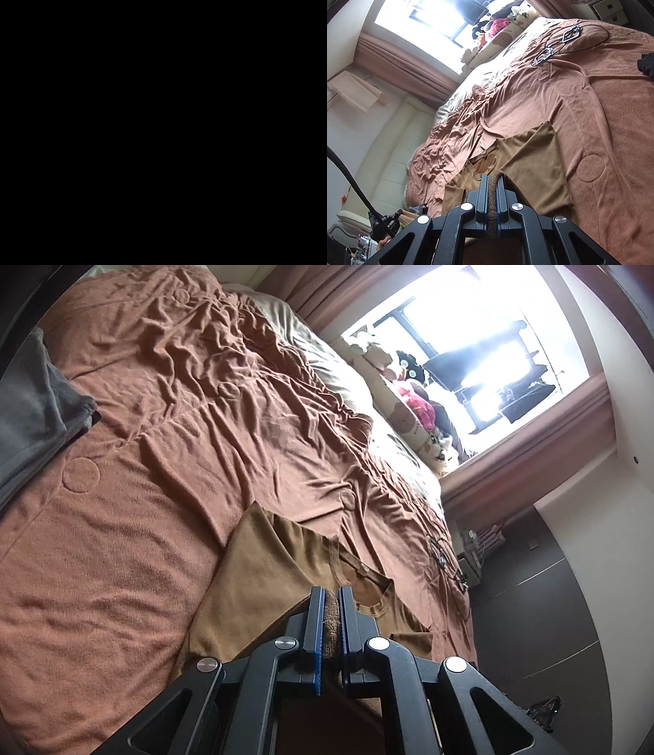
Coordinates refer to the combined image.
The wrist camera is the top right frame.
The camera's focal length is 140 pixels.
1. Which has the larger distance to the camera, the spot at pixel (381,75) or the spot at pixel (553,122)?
the spot at pixel (381,75)
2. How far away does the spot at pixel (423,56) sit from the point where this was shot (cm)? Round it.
138cm
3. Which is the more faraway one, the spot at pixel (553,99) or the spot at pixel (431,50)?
the spot at pixel (431,50)
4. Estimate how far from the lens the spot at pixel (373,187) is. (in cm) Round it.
98cm
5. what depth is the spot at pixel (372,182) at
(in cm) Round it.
99cm
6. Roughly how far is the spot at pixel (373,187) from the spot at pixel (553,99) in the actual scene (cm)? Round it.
155cm
